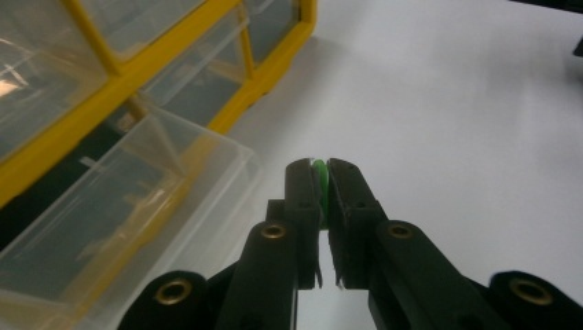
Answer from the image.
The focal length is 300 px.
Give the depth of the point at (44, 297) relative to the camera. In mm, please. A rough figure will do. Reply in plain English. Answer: Maybe 172 millimeters.
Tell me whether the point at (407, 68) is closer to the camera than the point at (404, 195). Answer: No.
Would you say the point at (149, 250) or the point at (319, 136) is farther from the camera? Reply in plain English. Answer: The point at (319, 136), it's more distant.
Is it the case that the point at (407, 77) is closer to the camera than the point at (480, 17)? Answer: Yes.
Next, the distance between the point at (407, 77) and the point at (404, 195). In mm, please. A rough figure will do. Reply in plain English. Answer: Estimated: 157 millimeters.
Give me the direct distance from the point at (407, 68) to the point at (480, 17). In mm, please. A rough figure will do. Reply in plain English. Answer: ~164 millimeters
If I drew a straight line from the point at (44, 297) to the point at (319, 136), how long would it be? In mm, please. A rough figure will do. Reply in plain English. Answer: Approximately 237 millimeters.
